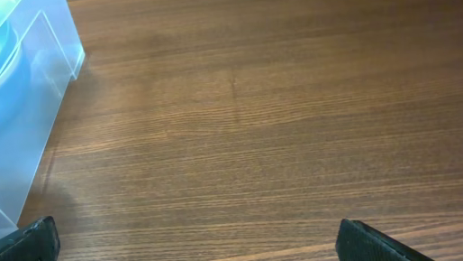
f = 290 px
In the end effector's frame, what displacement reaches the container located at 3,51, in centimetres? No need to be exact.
Left 16 cm, up 3 cm, forward 16 cm
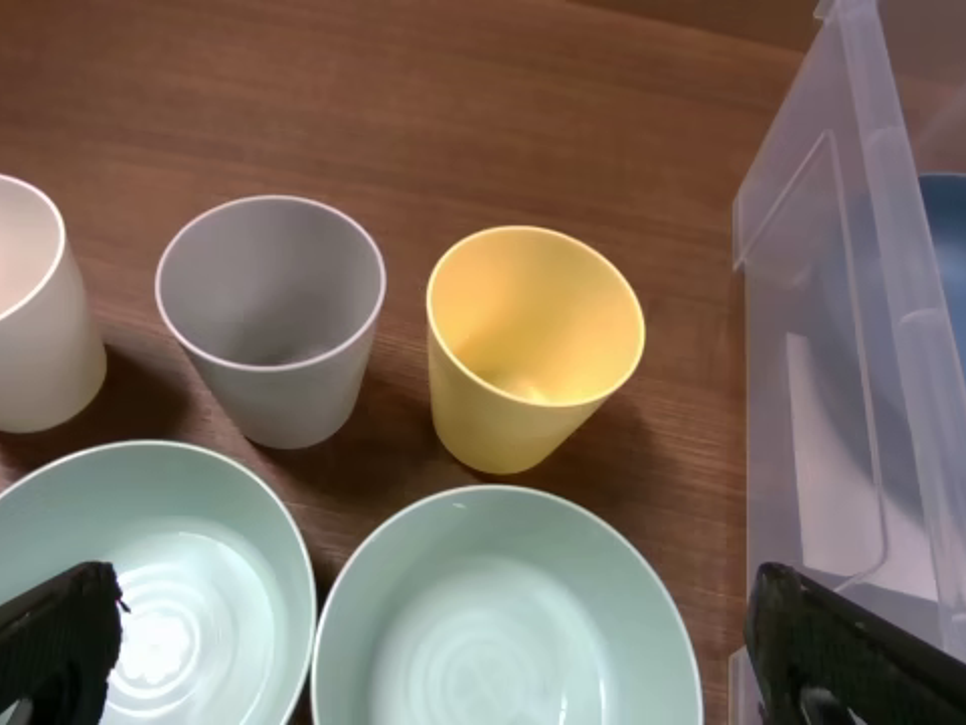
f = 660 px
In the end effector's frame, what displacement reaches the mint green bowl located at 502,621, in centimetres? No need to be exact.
Right 2 cm, down 13 cm, forward 11 cm
